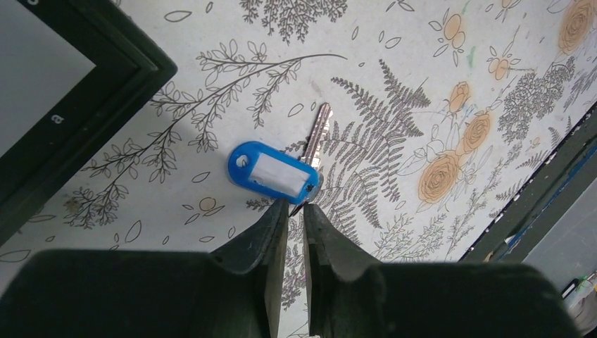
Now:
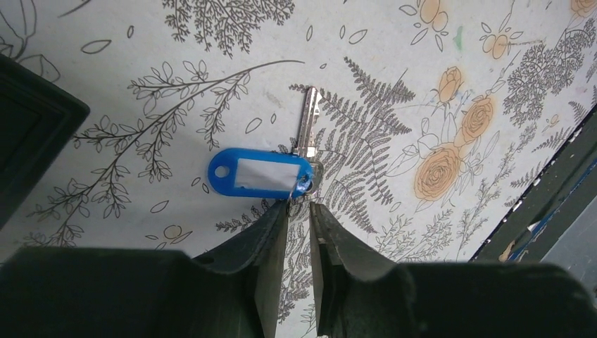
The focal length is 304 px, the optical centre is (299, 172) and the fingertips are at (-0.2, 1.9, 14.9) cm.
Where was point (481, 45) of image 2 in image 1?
[487, 66]
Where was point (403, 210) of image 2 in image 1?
[406, 209]
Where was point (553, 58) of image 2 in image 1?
[541, 87]
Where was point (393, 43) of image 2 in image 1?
[419, 53]
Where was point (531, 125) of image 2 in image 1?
[518, 144]
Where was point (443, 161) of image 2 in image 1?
[445, 167]
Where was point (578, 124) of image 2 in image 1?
[553, 149]
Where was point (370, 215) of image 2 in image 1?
[379, 211]
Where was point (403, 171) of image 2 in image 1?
[411, 172]
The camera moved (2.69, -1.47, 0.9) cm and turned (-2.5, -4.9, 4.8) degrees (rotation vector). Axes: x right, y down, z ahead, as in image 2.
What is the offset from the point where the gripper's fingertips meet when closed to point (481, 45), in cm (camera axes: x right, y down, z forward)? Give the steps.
Same point in image 1: (487, 66)
Lens distortion: small
With the camera's turn undone = (487, 66) rotated by (2.5, 4.9, -4.8) degrees = (518, 26)
Parallax in x = 518 - 481 = 37 px
Pixels from centre = 518 - 299 = 219 px
Depth = (focal length * move right - pixels from centre * move ahead) / parallax = (304 * 2.69 - 219 * 0.9) / 37 = (817.76 - 197.1) / 37 = 620.66 / 37 = 16.8 cm
Right of the camera ≈ 10.2 cm
Down from the camera ≈ -7.1 cm
Offset = (right, down, depth) - fingertips = (10.2, -7.1, 16.8) - (-0.2, 1.9, 14.9) = (10.4, -9.0, 1.9) cm
Between the fingers? no
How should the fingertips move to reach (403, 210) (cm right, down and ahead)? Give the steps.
Same point in image 1: (406, 209)
Lens distortion: small
With the camera's turn undone = (406, 209) rotated by (2.5, 4.9, -4.8) degrees = (438, 186)
Parallax in x = 438 - 403 = 35 px
Pixels from centre = 438 - 299 = 139 px
Depth = (focal length * move right - pixels from centre * move ahead) / parallax = (304 * 2.69 - 139 * 0.9) / 35 = (817.76 - 125.1) / 35 = 692.66 / 35 = 19.8 cm
Right of the camera = (x - centre x) * depth / focal length = (403 - 299) * 19.8 / 304 = 6.8 cm
Down from the camera = (y - centre y) * depth / focal length = (210 - 172) * 19.8 / 304 = 2.5 cm
Offset = (right, down, depth) - fingertips = (6.8, 2.5, 19.8) - (-0.2, 1.9, 14.9) = (7.0, 0.6, 4.9) cm
Between the fingers? no
